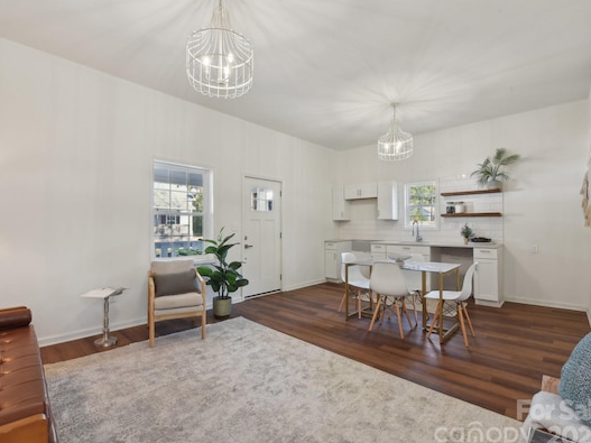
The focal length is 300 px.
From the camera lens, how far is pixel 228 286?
4.10m

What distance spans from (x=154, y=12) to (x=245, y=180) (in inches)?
110

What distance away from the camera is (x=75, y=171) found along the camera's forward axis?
10.6ft

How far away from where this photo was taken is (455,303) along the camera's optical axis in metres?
3.60

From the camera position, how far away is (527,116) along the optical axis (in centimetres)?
504

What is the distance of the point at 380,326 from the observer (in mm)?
3822

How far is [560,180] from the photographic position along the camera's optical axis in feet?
15.8

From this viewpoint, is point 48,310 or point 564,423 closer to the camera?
point 564,423

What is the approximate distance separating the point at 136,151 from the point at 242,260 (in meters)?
2.32

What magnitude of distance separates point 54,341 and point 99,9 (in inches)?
129

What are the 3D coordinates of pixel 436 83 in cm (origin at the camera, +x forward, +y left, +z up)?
(393, -175, 172)

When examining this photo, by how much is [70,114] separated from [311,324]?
377 cm

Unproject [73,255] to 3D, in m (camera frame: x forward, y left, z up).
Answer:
(3.19, 2.51, -0.38)

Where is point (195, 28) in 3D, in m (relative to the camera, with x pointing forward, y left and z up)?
(2.77, 0.94, 1.80)

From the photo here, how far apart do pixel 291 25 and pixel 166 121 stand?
221 cm

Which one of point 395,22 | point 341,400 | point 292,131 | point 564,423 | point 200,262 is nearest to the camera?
point 564,423

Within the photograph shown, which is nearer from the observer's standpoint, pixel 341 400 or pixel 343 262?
pixel 341 400

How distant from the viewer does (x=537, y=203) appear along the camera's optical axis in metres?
4.96

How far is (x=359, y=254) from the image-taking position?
4745mm

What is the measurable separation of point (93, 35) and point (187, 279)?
2.69 metres

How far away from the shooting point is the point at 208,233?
4.60 metres

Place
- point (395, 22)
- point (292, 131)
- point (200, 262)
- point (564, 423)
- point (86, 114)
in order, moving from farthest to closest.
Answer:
point (292, 131), point (200, 262), point (86, 114), point (395, 22), point (564, 423)

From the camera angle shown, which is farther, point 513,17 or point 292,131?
point 292,131
